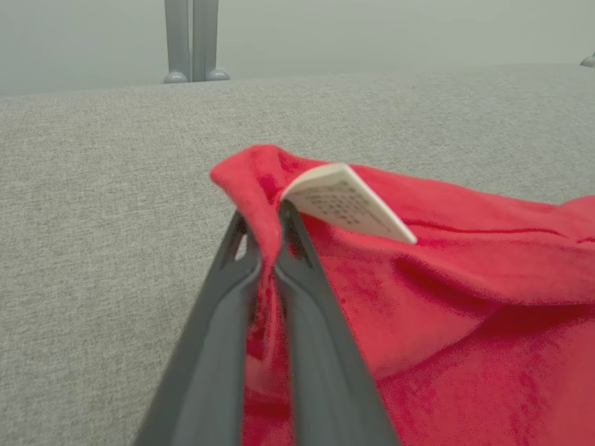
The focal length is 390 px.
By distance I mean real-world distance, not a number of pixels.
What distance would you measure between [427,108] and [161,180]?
8.93 inches

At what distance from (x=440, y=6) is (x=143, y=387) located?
0.776 m

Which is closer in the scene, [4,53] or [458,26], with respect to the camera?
[4,53]

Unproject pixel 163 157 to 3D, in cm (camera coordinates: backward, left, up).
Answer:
(-21.7, 7.9, 3.9)

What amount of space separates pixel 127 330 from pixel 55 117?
0.585 feet

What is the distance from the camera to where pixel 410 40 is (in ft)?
2.340

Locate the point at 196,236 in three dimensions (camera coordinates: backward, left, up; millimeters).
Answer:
(-179, 48, -6)

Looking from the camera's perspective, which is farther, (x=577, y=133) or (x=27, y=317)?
(x=577, y=133)

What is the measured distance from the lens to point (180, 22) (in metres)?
0.520

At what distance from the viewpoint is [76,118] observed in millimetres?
239

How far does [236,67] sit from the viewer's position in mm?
607

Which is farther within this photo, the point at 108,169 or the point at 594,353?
the point at 108,169

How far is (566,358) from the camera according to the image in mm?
172

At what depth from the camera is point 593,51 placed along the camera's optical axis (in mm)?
971

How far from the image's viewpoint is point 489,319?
17.3cm

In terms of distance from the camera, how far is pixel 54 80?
1.634 ft

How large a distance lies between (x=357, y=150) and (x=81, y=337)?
0.188 metres

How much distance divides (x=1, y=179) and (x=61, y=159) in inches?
1.26

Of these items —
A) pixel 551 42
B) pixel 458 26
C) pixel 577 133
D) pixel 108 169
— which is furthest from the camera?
pixel 551 42

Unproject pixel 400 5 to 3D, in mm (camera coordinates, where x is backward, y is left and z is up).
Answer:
(-650, -178, 374)

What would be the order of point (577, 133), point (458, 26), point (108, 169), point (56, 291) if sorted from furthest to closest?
point (458, 26) > point (577, 133) > point (108, 169) > point (56, 291)

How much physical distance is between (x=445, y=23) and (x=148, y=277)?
2.511 ft

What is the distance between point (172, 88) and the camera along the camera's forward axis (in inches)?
11.54
